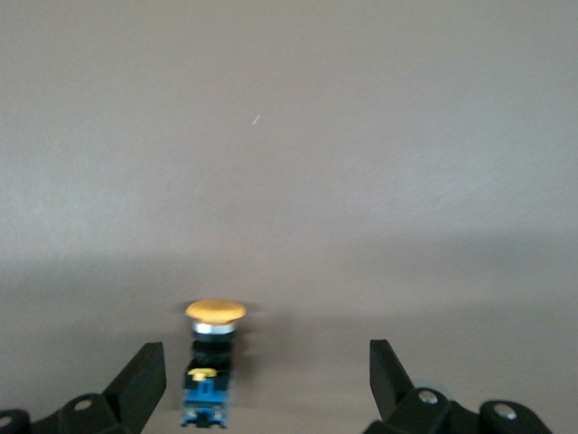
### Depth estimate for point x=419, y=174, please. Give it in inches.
10.4 inches

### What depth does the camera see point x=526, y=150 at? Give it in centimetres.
27.0 centimetres

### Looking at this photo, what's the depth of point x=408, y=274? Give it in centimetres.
26.3 centimetres

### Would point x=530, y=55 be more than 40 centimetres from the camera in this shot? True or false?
false

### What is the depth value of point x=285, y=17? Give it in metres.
0.259 metres

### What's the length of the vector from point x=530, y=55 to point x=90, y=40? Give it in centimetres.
33.4 centimetres

